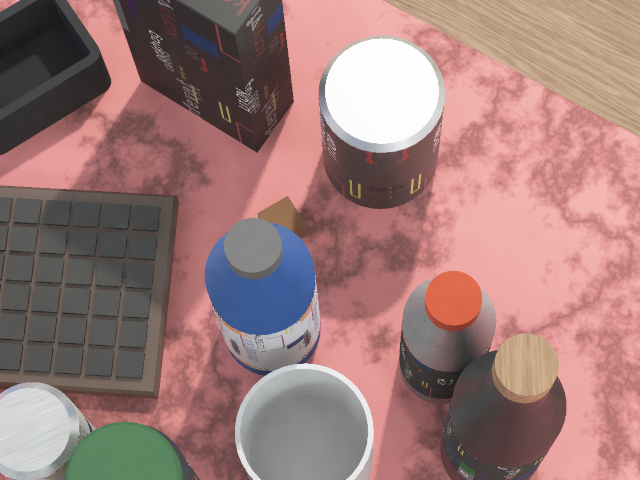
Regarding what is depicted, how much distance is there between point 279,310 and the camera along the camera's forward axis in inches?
33.21

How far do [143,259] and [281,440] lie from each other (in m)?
0.143

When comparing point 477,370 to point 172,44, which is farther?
point 172,44

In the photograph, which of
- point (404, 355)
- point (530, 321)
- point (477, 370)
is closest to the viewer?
point (477, 370)

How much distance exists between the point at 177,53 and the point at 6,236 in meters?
0.165

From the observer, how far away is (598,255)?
0.984 m

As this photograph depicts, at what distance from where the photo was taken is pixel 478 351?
857 millimetres

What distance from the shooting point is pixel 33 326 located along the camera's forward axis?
0.963 metres

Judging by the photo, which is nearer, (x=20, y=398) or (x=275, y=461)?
(x=20, y=398)

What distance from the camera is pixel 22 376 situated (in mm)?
957

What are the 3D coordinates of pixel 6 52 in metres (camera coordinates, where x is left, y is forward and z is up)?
(0.208, 1.031, 0.124)

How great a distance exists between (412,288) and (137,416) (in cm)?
18.9

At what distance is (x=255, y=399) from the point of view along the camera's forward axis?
0.897 meters

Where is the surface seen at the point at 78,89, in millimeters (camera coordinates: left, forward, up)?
(156, 1002, 97)

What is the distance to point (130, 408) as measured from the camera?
0.963m

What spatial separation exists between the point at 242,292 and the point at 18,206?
0.727 feet

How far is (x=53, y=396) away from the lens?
830mm

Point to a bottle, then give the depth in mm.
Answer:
(264, 295), 832 mm
